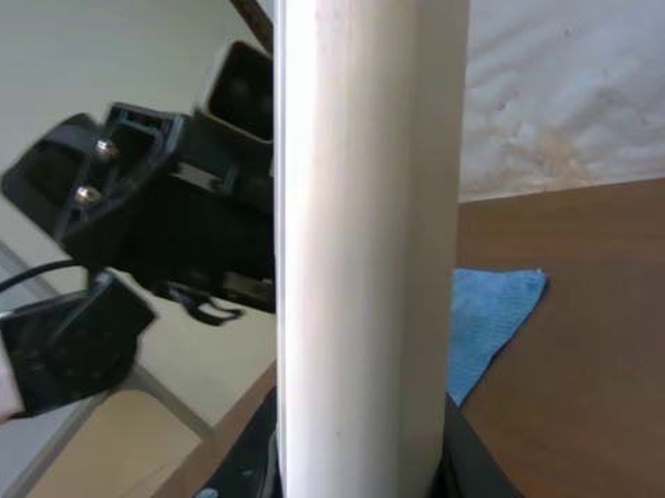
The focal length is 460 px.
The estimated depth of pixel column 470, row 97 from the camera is 27.2 in.
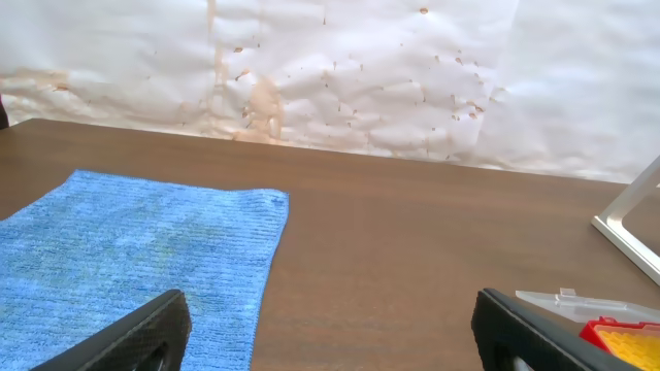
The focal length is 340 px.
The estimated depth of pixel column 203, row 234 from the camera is 14.7 in.
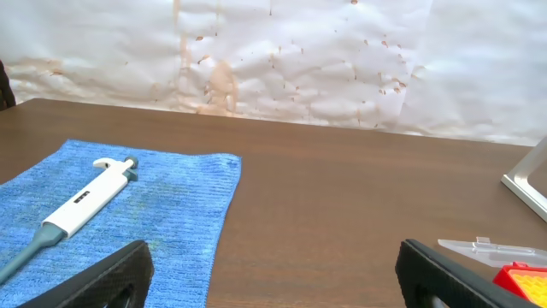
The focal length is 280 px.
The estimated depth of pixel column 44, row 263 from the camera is 10.4 in.
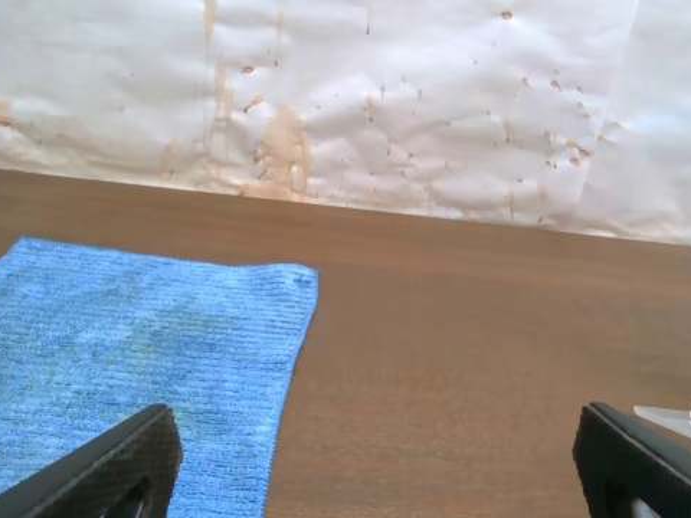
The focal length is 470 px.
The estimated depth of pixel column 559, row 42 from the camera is 20.3 in.
